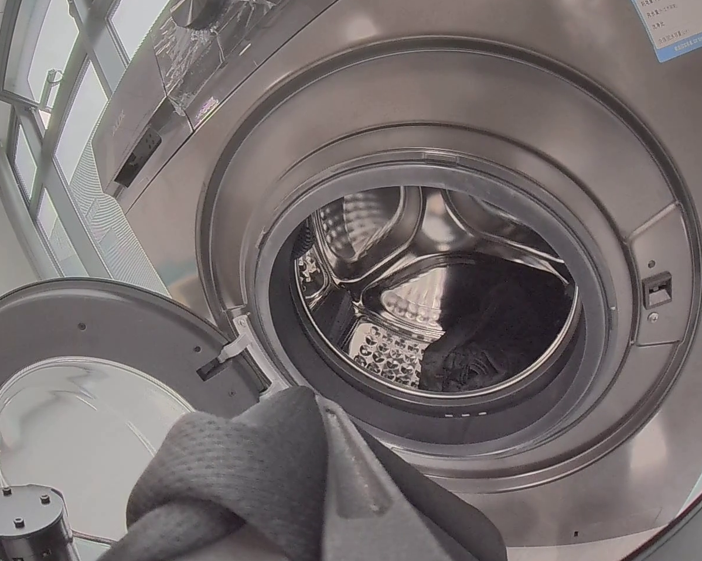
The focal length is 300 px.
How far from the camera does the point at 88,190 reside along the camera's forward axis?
1.645m

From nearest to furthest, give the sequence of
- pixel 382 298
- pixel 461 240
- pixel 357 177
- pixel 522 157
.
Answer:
1. pixel 522 157
2. pixel 357 177
3. pixel 461 240
4. pixel 382 298

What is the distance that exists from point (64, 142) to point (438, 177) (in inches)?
108.43

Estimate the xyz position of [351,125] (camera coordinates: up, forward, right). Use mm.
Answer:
(102, 188, 3)

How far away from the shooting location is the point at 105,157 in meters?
0.276

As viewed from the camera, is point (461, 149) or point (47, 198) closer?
point (461, 149)

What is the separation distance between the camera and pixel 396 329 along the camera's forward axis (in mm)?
631

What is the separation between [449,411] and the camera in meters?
0.365

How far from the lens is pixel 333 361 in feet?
1.307

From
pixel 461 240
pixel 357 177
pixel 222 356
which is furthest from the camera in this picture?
pixel 461 240

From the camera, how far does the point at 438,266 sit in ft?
1.748

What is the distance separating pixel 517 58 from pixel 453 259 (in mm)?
400

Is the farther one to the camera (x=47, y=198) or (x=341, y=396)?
(x=47, y=198)

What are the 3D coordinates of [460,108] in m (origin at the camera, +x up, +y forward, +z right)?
(0.098, 0.160, 0.068)

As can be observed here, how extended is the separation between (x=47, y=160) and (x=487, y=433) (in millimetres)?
3295

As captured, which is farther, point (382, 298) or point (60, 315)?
point (382, 298)

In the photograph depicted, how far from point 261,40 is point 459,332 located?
1.705ft

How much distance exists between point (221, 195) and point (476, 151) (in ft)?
0.709

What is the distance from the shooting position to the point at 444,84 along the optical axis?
15.4 cm

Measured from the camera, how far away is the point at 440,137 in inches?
6.80

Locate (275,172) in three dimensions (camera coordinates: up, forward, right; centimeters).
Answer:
(8.6, 22.7, -5.9)

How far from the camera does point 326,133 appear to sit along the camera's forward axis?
196 mm

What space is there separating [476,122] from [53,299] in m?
0.402
